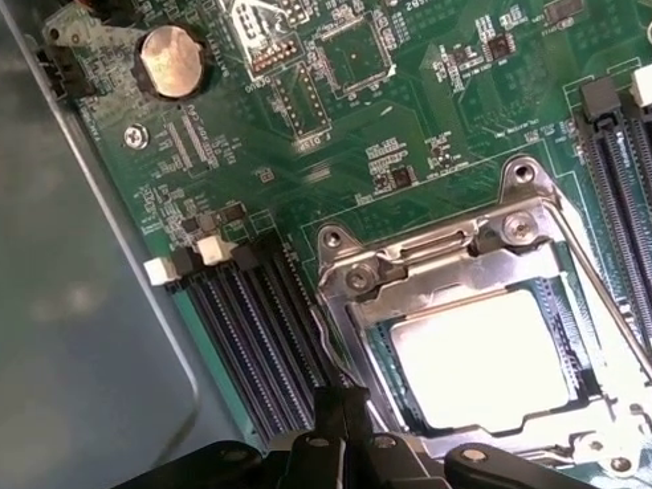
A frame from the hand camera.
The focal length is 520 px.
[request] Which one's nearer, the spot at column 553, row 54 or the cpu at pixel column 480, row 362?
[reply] The spot at column 553, row 54
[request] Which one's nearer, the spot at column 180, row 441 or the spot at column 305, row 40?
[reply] The spot at column 305, row 40
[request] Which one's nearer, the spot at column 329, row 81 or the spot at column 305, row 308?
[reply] The spot at column 329, row 81
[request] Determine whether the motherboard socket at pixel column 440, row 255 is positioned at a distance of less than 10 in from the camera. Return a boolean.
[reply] True
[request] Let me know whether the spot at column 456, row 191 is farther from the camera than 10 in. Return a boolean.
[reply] False
